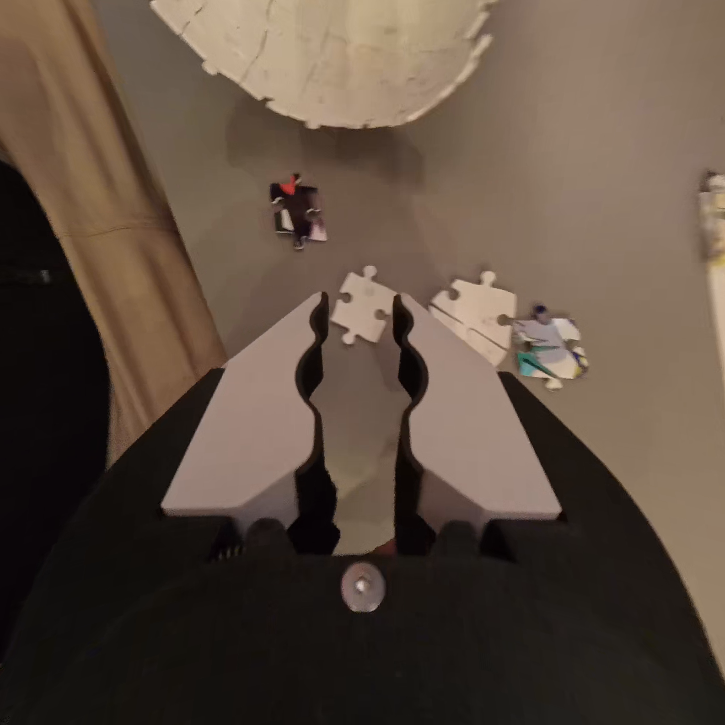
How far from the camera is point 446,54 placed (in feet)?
0.460

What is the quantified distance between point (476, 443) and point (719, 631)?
0.597ft

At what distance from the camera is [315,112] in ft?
0.520

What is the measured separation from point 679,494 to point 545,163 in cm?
15.7

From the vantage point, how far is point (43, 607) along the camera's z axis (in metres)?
0.053

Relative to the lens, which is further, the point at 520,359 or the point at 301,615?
the point at 520,359

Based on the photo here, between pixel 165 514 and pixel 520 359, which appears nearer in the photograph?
pixel 165 514

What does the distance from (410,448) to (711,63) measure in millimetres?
212

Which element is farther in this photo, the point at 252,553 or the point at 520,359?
the point at 520,359

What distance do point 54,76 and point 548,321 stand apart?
1.086 feet

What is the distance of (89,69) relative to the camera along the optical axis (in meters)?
0.221

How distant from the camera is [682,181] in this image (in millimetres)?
153

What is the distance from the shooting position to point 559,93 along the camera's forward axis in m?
0.160

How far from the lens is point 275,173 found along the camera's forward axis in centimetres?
19.0

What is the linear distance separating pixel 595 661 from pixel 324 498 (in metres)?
0.161

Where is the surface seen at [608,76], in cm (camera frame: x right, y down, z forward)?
(11.0, -12.8, 15.5)

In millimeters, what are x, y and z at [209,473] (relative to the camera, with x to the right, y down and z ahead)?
(-28, 20, 70)

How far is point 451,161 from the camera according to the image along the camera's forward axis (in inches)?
6.77

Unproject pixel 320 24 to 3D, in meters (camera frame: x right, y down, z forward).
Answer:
(-0.019, -0.156, 0.157)

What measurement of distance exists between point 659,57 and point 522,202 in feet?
0.267

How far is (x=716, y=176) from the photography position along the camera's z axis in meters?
0.150
